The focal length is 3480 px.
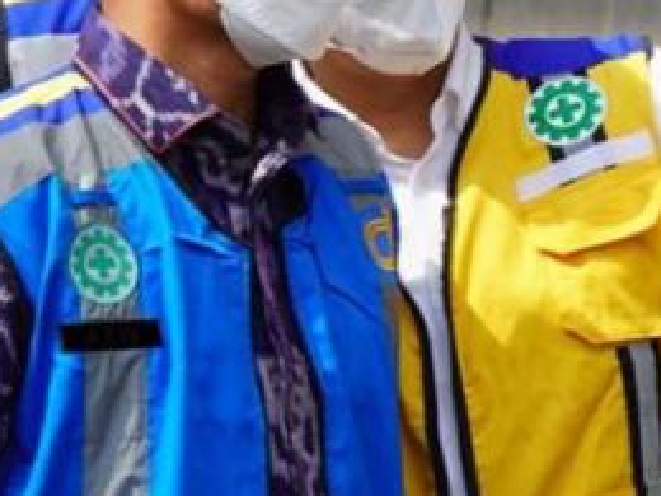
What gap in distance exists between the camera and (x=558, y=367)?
11.2ft

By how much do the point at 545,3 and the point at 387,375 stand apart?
8.94 meters

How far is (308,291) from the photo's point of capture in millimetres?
3005

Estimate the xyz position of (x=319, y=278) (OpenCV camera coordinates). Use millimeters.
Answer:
(-10, 26, 3020)

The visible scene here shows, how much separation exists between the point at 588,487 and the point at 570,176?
31 cm

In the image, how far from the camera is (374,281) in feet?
10.2

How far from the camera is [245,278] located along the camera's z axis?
9.64ft

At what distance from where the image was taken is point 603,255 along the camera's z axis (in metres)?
3.45

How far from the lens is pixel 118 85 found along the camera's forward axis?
2999 mm

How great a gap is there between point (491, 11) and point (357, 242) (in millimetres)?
9008

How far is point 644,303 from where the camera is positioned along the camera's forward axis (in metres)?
3.46

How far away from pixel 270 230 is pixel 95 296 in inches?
8.2

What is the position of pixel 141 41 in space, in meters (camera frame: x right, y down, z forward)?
(-0.17, -0.18, 3.05)

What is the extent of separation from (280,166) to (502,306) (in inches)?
18.8

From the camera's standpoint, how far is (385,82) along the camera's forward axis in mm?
3642

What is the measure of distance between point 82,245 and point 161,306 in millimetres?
83

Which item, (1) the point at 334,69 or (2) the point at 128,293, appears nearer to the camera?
(2) the point at 128,293

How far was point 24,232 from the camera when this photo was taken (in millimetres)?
2877

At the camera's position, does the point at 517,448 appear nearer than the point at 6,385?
No

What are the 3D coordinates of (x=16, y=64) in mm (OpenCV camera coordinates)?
(-387, -226, 4287)

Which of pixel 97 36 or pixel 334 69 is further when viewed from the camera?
pixel 334 69
